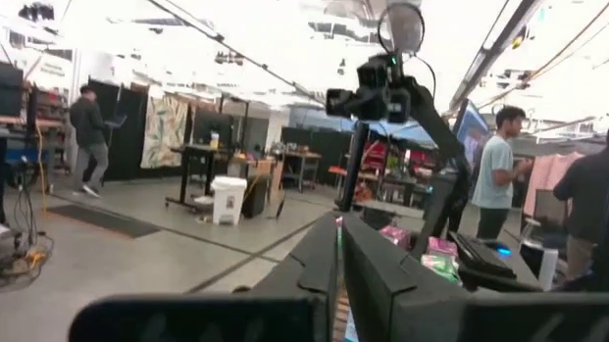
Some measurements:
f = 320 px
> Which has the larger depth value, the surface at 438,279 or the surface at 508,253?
the surface at 508,253
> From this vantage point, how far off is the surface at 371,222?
4.2 ft
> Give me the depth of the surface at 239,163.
17.7 ft
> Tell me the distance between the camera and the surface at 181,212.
15.0 ft
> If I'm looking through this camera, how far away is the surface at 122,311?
0.1 ft
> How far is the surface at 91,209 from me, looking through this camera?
13.3 ft
